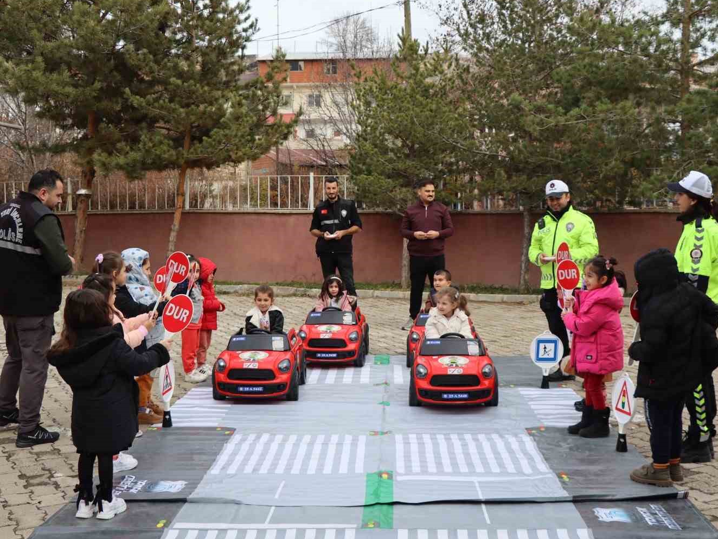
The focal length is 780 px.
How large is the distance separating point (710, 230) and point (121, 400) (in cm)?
408

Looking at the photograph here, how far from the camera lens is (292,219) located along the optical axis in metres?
17.1

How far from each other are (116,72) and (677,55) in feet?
35.2

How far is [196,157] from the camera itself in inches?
629

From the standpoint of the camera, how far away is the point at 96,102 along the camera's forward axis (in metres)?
15.9

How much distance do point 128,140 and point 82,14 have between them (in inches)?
104

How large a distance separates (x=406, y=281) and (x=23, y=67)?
8.51 m

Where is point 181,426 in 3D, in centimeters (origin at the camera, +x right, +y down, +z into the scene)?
(-137, 122, 611)

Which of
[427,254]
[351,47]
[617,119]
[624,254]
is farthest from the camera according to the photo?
[351,47]

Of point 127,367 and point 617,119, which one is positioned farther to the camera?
point 617,119

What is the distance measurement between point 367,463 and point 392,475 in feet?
0.95

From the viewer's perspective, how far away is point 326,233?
1043 centimetres

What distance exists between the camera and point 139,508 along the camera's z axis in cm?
446

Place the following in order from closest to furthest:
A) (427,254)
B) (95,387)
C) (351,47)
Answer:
1. (95,387)
2. (427,254)
3. (351,47)

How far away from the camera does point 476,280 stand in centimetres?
1624

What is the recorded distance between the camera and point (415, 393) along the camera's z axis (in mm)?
6671

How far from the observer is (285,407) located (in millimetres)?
6750

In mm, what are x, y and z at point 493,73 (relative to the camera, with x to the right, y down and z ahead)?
(2478, -3624, 14391)

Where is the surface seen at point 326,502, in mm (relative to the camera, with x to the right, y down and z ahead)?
(-184, 1332, 4484)

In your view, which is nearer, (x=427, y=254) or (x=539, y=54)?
(x=427, y=254)

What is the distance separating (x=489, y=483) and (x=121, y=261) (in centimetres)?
314

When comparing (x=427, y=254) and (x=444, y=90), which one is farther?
(x=444, y=90)

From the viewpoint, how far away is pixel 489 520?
4246mm
